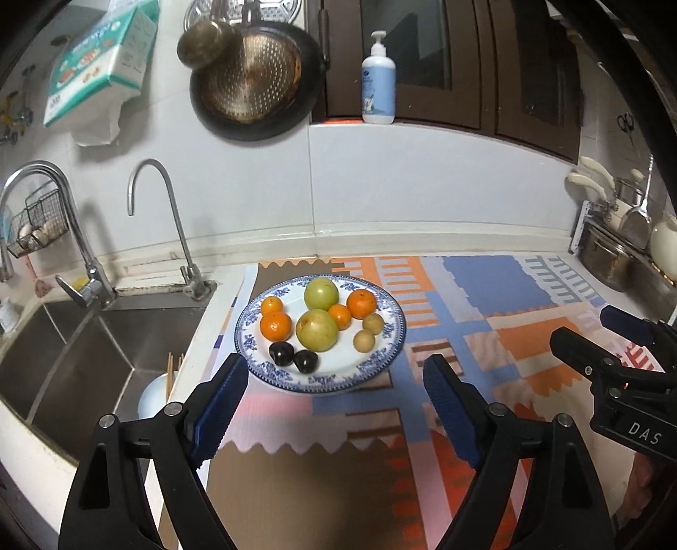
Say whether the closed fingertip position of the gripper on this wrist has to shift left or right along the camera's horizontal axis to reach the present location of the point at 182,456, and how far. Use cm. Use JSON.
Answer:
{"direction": "left", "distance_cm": 4.1}

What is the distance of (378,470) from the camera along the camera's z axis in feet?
0.603

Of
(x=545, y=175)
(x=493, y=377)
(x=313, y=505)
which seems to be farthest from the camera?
(x=545, y=175)

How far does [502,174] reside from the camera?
0.427 metres

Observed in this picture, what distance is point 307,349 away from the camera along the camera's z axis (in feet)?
0.969

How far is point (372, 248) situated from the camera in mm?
498

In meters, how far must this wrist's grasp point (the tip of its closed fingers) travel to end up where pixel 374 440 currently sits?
0.137

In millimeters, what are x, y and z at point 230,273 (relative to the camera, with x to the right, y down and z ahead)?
(-197, -25, 461)

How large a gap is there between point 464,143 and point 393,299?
13.11 inches

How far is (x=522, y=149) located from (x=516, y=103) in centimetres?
13.6

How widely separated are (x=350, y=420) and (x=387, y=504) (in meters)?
0.092

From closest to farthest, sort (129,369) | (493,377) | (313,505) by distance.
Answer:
1. (313,505)
2. (493,377)
3. (129,369)

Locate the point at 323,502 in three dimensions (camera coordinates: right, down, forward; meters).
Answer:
(-0.010, 0.178, 0.160)

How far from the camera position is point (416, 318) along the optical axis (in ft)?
1.134

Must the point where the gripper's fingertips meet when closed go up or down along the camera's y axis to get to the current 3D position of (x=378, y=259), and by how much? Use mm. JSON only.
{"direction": "up", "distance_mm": 85}

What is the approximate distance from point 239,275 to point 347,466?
371 mm

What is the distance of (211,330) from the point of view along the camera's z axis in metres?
0.339

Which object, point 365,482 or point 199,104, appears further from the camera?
point 199,104

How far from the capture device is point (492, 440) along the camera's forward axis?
0.186 feet

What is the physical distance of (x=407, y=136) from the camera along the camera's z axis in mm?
389

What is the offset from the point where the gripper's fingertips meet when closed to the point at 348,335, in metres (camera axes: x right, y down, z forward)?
(0.017, 0.026, 0.192)

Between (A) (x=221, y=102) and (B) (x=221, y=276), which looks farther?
(B) (x=221, y=276)

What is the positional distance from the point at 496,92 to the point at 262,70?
1.625ft

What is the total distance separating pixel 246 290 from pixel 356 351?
0.218 m

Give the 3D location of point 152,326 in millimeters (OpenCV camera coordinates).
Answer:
(-365, 78, 422)

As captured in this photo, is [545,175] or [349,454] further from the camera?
[545,175]

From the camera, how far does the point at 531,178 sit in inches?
16.83
